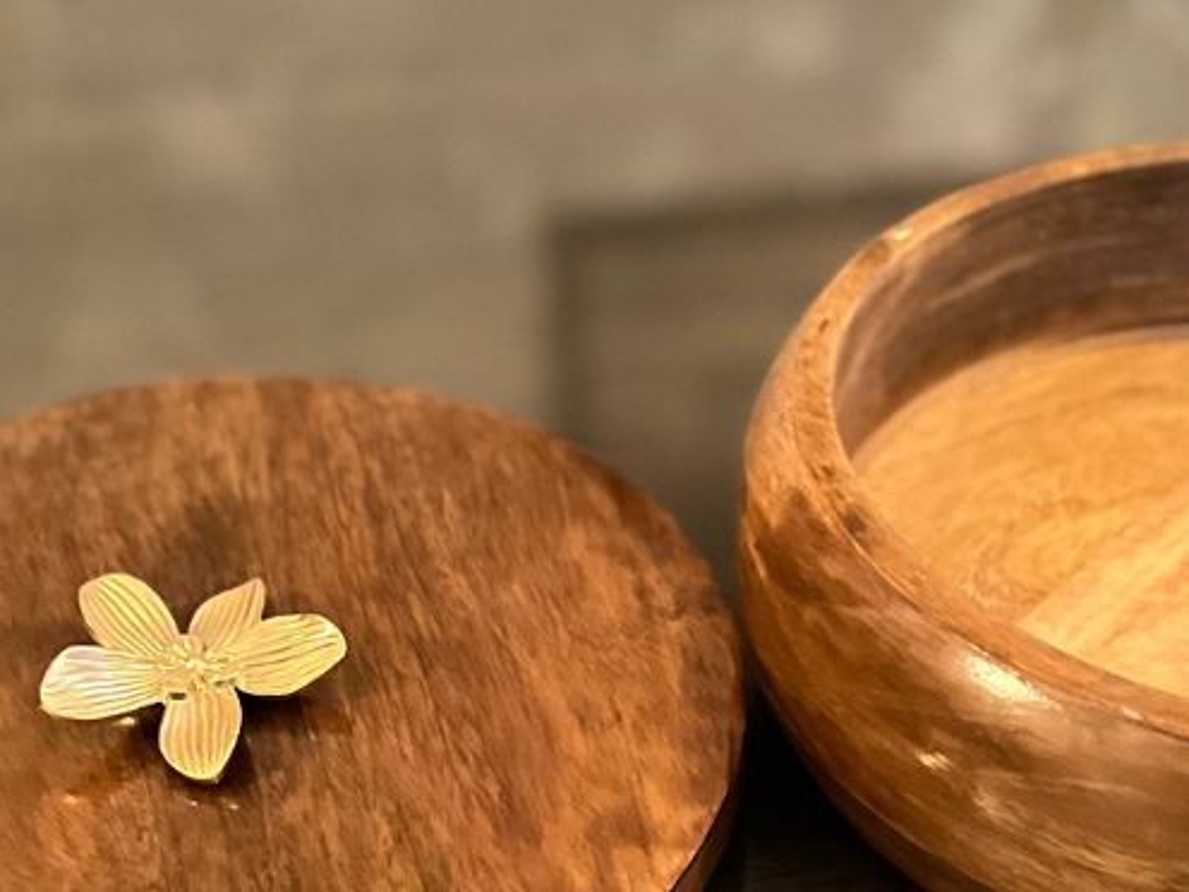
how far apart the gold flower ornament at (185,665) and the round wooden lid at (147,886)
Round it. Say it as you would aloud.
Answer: Five centimetres
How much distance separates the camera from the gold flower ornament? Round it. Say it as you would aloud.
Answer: Seventy centimetres
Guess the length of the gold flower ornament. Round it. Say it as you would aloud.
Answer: Six centimetres
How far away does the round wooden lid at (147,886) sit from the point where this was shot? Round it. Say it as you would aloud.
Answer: Sixty-seven centimetres
